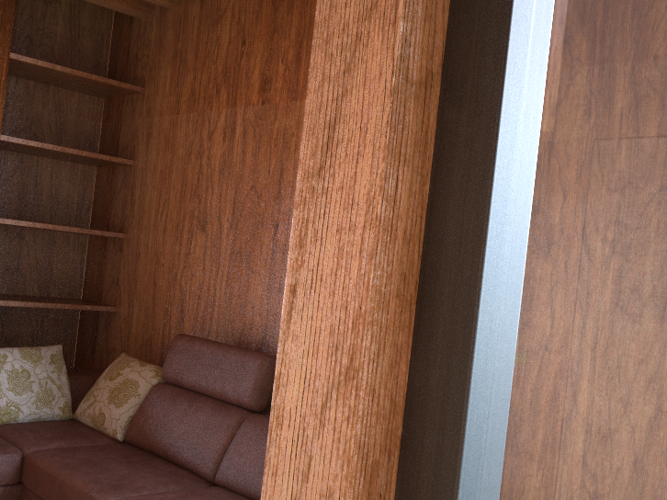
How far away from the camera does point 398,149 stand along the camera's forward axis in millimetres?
626

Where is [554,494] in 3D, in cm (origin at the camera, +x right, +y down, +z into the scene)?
(16, 17, 58)

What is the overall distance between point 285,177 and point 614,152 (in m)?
2.76

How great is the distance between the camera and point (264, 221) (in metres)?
3.37

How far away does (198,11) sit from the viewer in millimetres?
3886

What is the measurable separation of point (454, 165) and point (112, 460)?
2598mm

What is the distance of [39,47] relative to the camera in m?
4.23

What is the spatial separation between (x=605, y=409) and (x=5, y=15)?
12.3 feet

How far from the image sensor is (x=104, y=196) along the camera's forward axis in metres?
4.39

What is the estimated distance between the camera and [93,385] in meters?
3.58

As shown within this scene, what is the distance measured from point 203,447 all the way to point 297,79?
1.49 metres

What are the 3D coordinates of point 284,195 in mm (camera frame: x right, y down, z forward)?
(-199, -221, 3294)

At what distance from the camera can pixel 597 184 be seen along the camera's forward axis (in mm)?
580

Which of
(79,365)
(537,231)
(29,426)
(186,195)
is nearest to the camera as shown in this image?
(537,231)

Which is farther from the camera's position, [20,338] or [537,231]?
[20,338]

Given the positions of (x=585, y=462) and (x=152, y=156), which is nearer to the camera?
(x=585, y=462)

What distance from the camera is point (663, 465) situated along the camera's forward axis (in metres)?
0.53

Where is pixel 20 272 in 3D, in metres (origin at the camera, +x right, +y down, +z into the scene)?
(-1.63, 0.12, 4.22)

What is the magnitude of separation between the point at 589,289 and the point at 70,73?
12.3 feet

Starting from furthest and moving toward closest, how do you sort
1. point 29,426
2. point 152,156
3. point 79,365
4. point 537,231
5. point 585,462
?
point 79,365
point 152,156
point 29,426
point 537,231
point 585,462

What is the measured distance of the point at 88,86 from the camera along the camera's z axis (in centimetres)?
420

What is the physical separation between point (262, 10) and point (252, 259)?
1078mm

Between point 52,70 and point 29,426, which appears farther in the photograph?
point 52,70
